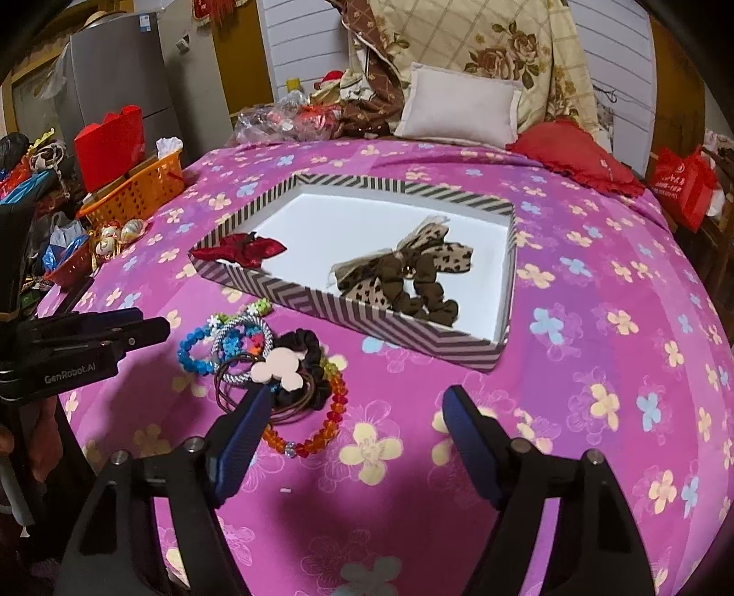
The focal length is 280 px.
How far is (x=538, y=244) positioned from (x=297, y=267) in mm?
285

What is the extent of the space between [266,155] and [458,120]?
602mm

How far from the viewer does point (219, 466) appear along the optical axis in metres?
0.064

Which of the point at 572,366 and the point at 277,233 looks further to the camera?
the point at 277,233

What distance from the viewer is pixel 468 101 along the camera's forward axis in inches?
26.14

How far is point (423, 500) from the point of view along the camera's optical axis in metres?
0.131

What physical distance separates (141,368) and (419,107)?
3.299 ft

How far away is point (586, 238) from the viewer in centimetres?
28.5

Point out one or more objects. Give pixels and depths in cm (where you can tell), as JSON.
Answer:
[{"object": "leopard-print bow scrunchie", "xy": [404, 275]}, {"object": "orange bead bracelet", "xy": [316, 431]}, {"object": "pale pink mouse-shaped charm", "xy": [284, 364], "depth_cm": 18.8}]

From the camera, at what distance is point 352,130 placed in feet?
2.710

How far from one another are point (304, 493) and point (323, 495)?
12 mm

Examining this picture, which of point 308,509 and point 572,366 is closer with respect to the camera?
point 308,509

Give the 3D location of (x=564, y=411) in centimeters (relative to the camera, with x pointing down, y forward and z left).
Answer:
(6.9, 14.9, -14.8)

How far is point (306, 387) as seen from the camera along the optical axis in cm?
18.4

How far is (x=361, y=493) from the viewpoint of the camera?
139 mm

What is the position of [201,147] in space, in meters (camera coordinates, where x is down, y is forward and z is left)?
(-1.075, 1.381, 0.986)

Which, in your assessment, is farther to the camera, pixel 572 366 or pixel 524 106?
pixel 524 106

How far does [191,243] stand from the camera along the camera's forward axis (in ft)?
1.223
